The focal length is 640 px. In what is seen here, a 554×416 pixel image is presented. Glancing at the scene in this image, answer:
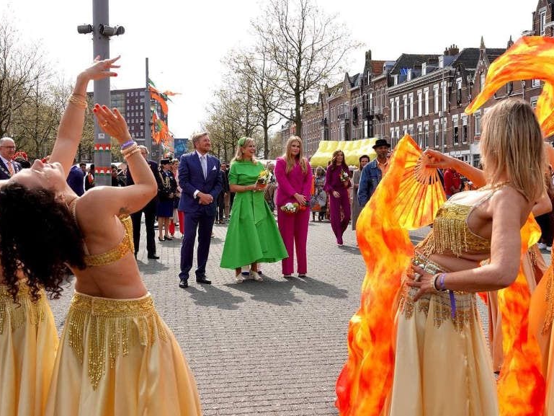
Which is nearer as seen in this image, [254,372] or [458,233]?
[458,233]

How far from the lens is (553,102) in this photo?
4.20m

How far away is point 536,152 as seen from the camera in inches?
109

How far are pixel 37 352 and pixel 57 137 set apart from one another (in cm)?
119

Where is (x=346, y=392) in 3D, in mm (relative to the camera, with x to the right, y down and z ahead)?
(434, 1157, 3984)

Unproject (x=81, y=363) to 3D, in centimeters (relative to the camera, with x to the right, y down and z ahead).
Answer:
(-86, 69, 281)

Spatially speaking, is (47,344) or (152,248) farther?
(152,248)

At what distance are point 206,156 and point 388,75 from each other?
64.2 metres

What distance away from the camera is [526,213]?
9.01 feet

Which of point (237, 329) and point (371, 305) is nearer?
point (371, 305)

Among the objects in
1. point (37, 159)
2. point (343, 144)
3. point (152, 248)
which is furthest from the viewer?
point (343, 144)

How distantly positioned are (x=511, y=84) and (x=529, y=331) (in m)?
45.4

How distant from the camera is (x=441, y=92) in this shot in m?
58.7

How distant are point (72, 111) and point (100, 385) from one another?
1598 mm

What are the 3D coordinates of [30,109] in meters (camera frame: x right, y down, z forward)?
(-14.38, -5.76, 37.09)

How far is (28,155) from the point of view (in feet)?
144

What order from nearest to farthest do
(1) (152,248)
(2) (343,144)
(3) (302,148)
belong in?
(3) (302,148)
(1) (152,248)
(2) (343,144)

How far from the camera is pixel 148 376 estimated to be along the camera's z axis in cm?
278

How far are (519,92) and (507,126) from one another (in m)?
45.1

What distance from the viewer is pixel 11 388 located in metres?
3.02

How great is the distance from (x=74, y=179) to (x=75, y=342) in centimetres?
1024

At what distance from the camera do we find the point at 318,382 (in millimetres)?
4988

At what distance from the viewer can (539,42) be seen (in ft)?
13.4
